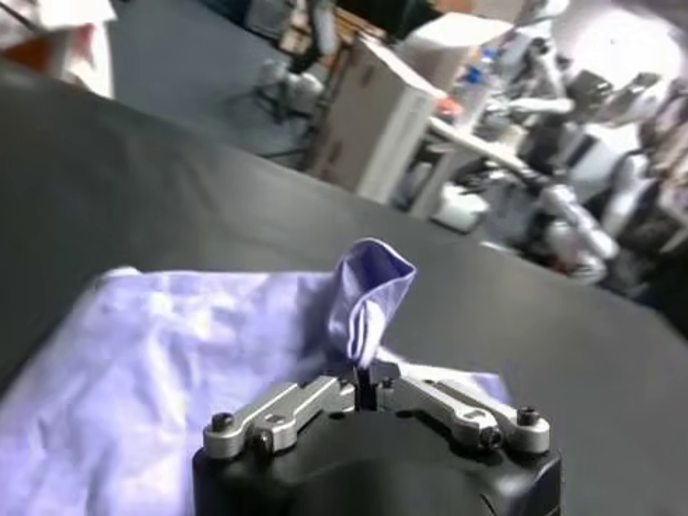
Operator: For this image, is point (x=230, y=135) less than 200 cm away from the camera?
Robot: No
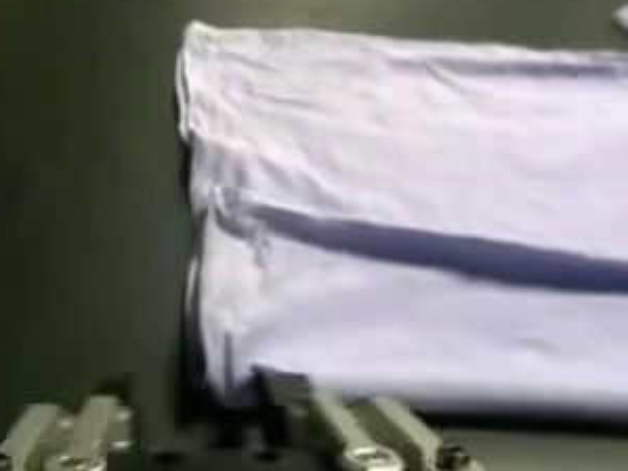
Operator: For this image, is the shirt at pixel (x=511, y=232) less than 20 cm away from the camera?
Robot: No
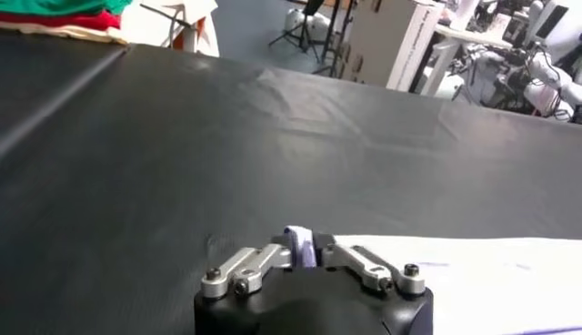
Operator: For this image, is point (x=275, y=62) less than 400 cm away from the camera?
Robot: Yes
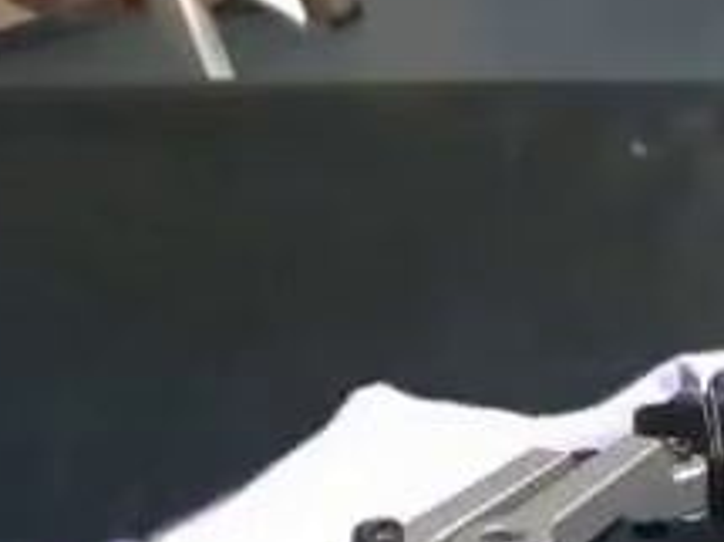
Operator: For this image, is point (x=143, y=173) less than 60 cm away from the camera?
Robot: Yes
